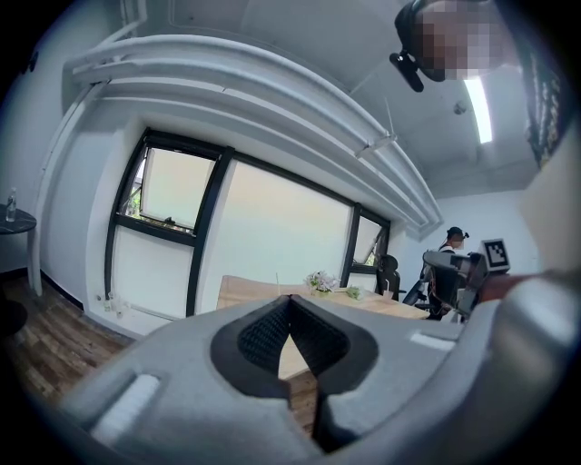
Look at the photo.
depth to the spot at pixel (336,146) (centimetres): 114
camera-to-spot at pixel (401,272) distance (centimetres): 195
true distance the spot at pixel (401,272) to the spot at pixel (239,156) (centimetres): 290
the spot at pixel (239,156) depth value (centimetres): 117
